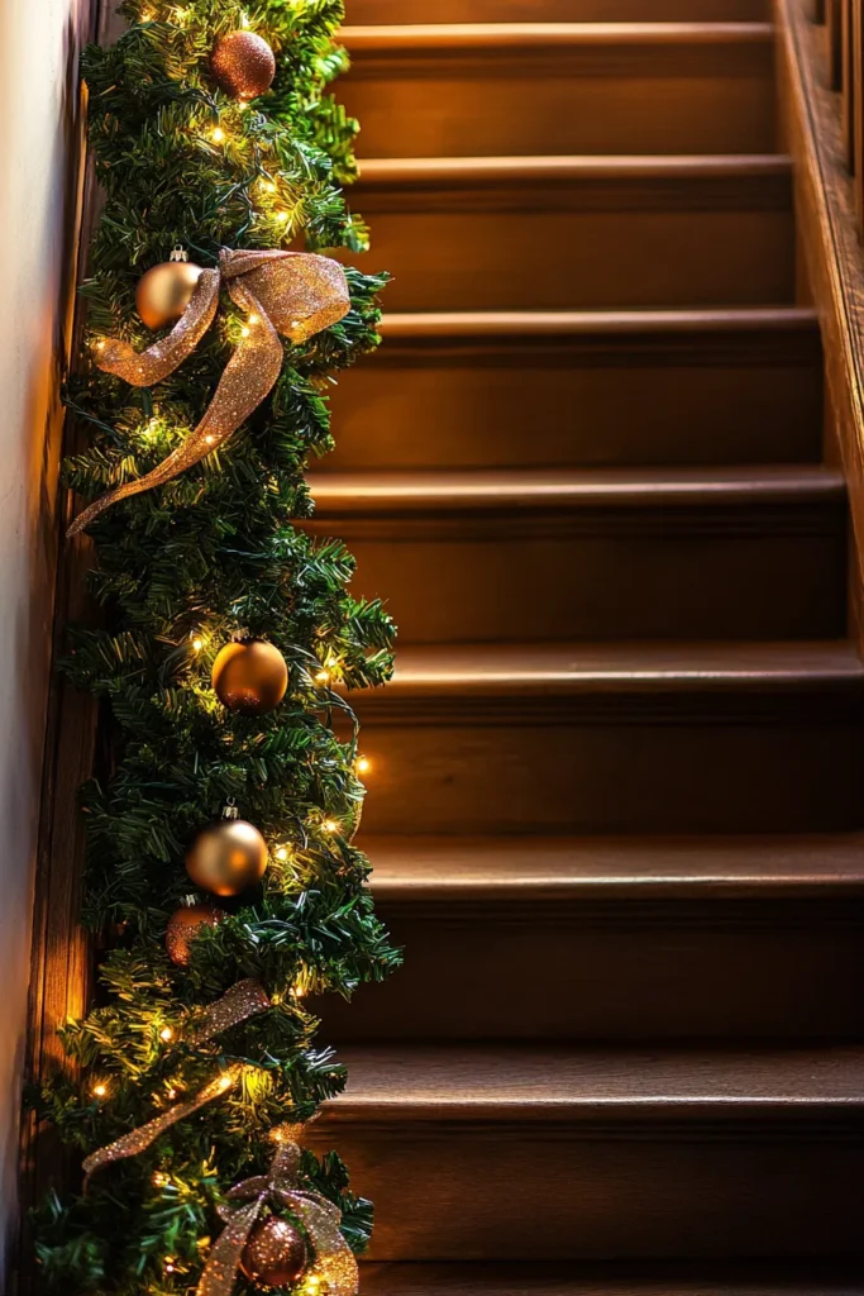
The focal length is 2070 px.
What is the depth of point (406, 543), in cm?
237.9
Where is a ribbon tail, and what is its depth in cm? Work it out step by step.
Pixel: (222, 410)
Edges: (68, 537), (276, 332)
Size in the image = sqrt((276 - 68)^2 + (537 - 332)^2) = 292 px
True size: about 25.2 cm
Distance = focal length * true size / size in the image = 2070 * 25.2 / 292 = 178.6 cm
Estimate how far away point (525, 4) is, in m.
2.971
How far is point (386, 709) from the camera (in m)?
2.223
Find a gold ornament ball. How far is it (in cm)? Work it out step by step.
Pixel: (227, 857)
Edges: (192, 878), (262, 838)
Size in the image = sqrt((262 - 192)^2 + (878 - 838)^2) = 81 px
True size: about 6.9 cm
Distance = focal length * true size / size in the image = 2070 * 6.9 / 81 = 176.3 cm
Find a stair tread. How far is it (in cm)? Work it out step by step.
Pixel: (574, 487)
Edges: (314, 491), (843, 484)
Size in the image = sqrt((843 - 314)^2 + (491 - 484)^2) = 529 px
True size: about 60.2 cm
Distance = focal length * true size / size in the image = 2070 * 60.2 / 529 = 235.6 cm
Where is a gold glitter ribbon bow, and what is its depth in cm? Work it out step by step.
Pixel: (253, 362)
Edges: (66, 533), (315, 256)
Size in the image = sqrt((315 - 66)^2 + (533 - 256)^2) = 372 px
True size: about 32.3 cm
Distance = focal length * true size / size in the image = 2070 * 32.3 / 372 = 179.7 cm
